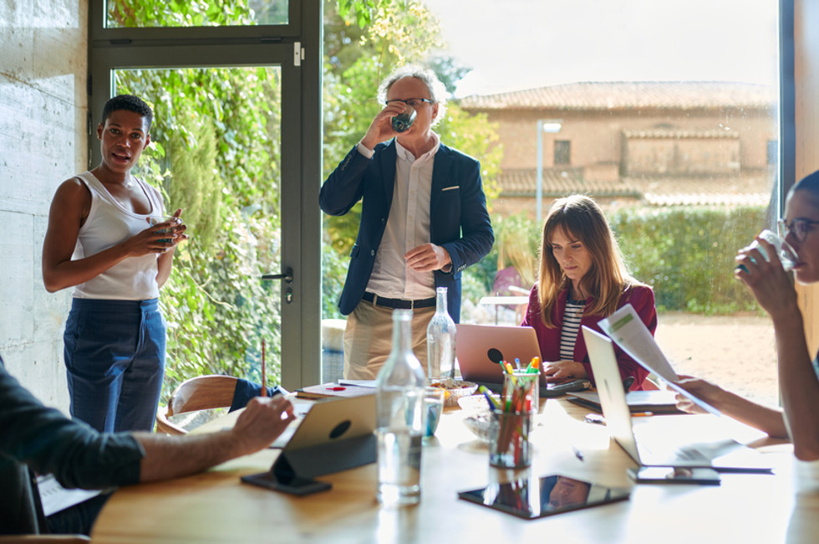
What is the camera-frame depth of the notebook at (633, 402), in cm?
185.1
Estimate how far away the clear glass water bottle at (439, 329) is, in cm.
199.8
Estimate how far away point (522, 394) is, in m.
1.373
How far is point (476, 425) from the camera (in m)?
1.487
